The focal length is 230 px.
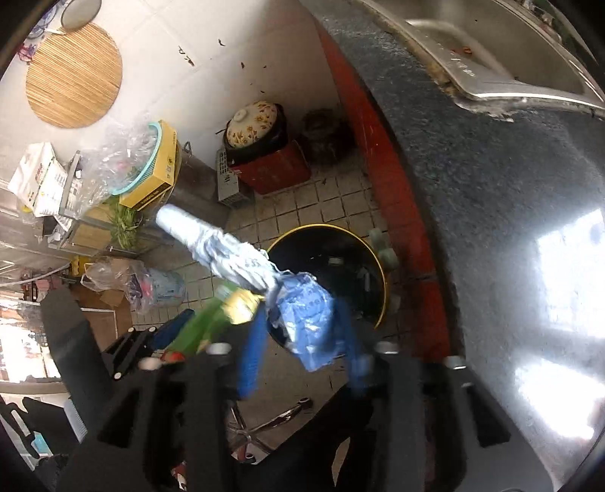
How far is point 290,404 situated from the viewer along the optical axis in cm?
83.2

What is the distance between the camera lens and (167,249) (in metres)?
1.22

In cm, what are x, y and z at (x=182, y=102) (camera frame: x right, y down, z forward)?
(-47.3, -56.7, 68.3)

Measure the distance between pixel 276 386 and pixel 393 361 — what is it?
0.99 m

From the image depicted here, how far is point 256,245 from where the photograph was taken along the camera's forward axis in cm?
102.3

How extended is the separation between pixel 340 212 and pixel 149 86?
92.2cm

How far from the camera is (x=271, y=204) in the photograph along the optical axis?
1.04m

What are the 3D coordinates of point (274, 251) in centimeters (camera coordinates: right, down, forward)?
(-5.7, 0.6, 44.6)

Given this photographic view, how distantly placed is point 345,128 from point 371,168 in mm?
267

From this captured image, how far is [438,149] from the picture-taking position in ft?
0.39

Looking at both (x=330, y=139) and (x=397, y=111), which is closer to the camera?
(x=397, y=111)

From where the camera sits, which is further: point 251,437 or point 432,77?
point 251,437

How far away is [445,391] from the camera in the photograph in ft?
0.17

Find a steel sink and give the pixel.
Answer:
(492, 76)

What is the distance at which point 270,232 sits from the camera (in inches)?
39.94

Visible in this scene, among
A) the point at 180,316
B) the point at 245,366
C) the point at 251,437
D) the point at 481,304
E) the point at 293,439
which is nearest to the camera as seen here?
the point at 245,366

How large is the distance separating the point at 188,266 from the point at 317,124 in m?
0.94

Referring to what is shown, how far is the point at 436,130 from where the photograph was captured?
0.12 meters
